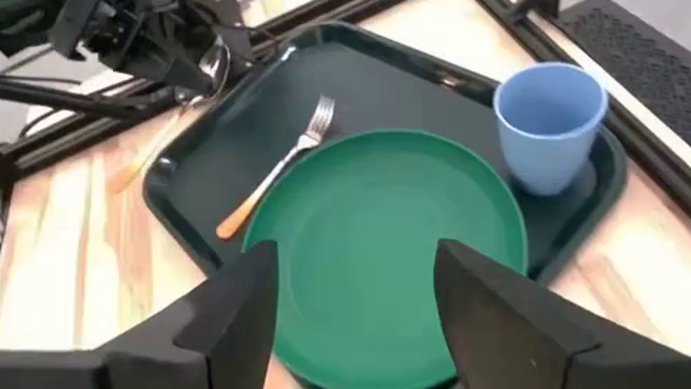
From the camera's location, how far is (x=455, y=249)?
9.8cm

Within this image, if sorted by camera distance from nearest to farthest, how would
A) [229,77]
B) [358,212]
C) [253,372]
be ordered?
[253,372] < [358,212] < [229,77]

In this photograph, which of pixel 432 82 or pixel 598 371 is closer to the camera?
pixel 598 371

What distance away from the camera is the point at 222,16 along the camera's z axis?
65.5 cm

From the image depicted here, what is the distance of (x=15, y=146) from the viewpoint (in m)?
0.666

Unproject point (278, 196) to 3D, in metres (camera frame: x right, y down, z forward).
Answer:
(-0.070, 0.002, 0.473)

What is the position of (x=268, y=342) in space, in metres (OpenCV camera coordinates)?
(-0.016, 0.030, 0.094)

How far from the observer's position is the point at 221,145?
0.585m

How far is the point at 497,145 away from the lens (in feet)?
1.565

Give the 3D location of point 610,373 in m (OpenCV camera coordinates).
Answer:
(0.029, 0.020, 0.053)

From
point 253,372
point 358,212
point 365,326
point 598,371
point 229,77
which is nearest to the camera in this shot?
point 598,371

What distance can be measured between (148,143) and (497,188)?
1.540 feet

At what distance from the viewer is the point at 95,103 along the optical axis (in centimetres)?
61.8

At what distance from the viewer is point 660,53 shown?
32.27 inches

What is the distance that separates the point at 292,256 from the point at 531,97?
0.867 feet

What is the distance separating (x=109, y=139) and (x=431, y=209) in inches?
19.32

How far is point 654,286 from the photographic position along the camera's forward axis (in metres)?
0.380

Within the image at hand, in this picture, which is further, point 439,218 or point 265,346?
point 439,218

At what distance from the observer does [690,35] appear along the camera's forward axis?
1569 mm

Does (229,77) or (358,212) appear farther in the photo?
(229,77)

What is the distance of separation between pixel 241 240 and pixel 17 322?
29.3cm

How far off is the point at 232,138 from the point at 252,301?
532 mm

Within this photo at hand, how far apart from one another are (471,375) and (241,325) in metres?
0.044
